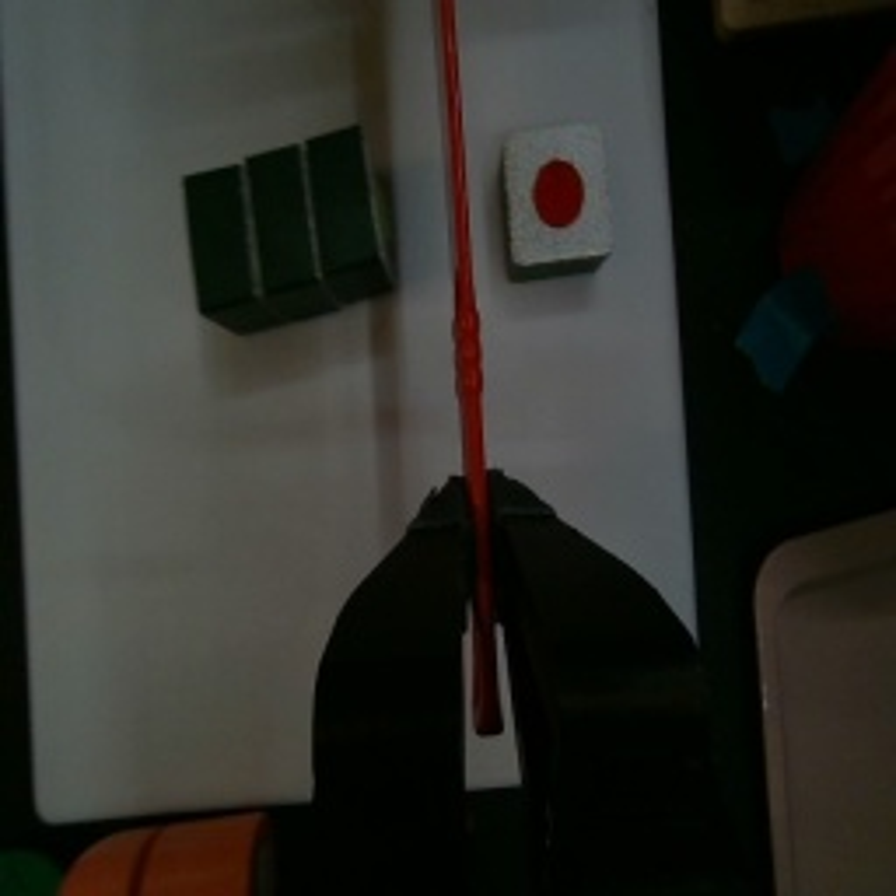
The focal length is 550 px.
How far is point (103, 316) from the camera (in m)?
0.234
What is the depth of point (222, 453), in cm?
23.2
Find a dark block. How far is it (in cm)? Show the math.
Location: (351, 211)
Endpoints: (316, 219), (381, 209)
Apparent span = √((381 − 316)² + (219 − 209)²) = 66 px
Physical span ≈ 2.3 cm
Distance = focal length × physical span / apparent span = 550 × 2.3 / 66 = 19.2 cm
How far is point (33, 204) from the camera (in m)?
0.236
